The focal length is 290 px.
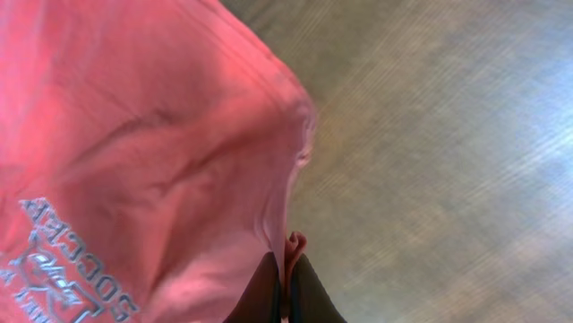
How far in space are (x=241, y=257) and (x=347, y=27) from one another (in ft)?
0.681

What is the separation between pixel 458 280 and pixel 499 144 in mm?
99

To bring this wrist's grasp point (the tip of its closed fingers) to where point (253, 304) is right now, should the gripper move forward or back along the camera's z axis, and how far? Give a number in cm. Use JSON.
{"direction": "back", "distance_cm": 3.4}

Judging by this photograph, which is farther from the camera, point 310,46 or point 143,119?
point 143,119

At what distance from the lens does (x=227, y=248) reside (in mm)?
269

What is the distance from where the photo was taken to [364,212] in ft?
0.714

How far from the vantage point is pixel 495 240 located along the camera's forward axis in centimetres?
19.0

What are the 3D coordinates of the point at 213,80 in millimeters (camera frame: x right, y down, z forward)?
(-57, -65, 236)

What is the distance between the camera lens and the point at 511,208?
182mm

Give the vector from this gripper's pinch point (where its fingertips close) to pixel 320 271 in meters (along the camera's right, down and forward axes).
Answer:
(0.031, 0.058, 0.149)

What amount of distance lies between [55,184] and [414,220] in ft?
1.309

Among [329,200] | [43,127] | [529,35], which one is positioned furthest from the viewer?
[43,127]

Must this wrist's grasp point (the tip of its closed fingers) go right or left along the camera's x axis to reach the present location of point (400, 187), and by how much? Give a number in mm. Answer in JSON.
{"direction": "right", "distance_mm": 82}

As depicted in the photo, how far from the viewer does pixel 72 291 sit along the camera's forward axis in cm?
39.2

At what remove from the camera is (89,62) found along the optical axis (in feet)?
0.930

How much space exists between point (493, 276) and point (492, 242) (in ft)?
0.082

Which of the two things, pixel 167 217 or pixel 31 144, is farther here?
pixel 31 144

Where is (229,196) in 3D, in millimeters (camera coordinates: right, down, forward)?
(-48, 31, 257)

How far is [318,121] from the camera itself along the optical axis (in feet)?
0.704

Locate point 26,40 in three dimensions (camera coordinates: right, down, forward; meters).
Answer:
(-0.274, -0.127, 0.306)

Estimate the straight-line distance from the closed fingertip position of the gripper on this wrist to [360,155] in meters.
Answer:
0.133

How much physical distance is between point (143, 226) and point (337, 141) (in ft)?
0.749

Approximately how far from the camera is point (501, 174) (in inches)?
7.08

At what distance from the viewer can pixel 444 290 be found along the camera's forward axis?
209 mm

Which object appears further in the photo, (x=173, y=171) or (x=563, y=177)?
(x=173, y=171)

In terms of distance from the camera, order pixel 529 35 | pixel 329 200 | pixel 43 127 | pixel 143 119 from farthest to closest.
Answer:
1. pixel 43 127
2. pixel 143 119
3. pixel 329 200
4. pixel 529 35
